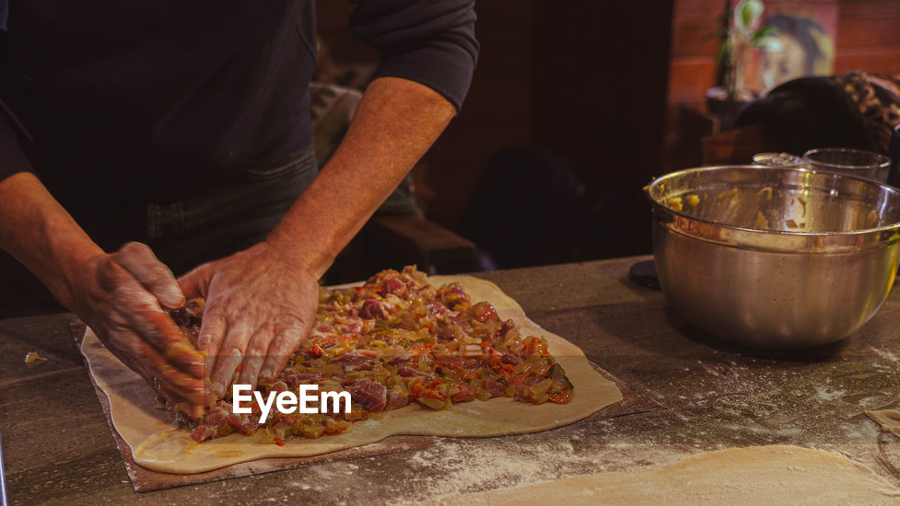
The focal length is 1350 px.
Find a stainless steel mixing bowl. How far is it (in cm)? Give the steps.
Pixel: (777, 251)
Opposite edges: (654, 244), (899, 256)
Span in pixels = sqrt((899 - 654)^2 + (256 - 244)^2) = 245 px
Physical span: about 25.0 cm
Distance from the camera = focal length * physical span / span in pixels = 1350 * 25.0 / 245 = 137.8 cm
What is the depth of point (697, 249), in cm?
137.7
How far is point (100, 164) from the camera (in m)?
1.534
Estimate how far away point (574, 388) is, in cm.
133.3
